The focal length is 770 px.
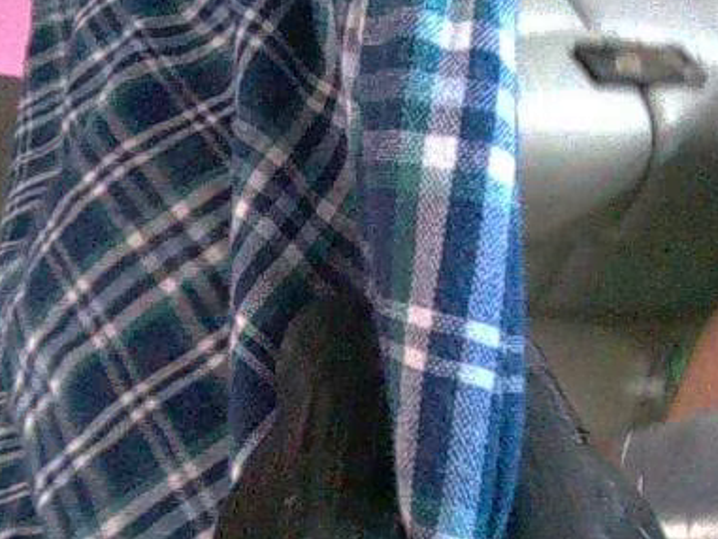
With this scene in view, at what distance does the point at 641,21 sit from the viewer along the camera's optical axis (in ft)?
3.454

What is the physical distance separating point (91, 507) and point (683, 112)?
95.3 cm

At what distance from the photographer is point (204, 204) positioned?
0.127 meters

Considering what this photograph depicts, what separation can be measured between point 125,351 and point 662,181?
0.930 metres

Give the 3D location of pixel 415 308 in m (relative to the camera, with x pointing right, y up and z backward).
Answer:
(0.004, -0.003, -0.061)

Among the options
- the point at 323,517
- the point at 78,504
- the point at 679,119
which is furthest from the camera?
the point at 679,119

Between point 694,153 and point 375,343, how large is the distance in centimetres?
96.6

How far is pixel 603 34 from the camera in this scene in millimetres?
1004

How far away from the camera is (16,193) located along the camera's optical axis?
0.207m

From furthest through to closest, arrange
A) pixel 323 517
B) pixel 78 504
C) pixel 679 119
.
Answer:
pixel 679 119
pixel 78 504
pixel 323 517

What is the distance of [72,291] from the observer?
137 millimetres

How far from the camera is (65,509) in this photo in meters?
0.123

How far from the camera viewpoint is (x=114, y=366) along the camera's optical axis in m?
0.126

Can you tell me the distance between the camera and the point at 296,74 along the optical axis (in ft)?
0.360

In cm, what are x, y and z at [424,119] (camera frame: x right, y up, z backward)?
(0.5, 1.2, -6.4)

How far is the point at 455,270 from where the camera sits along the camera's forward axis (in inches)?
2.39

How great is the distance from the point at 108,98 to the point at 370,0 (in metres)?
0.092

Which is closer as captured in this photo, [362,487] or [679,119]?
[362,487]

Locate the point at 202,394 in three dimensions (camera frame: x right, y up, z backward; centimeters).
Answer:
(-2.4, -1.9, -11.5)

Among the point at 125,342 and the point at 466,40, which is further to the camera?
the point at 125,342

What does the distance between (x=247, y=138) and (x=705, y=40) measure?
1104mm

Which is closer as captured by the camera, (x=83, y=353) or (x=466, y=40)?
(x=466, y=40)

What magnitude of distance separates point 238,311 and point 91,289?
4.4 cm
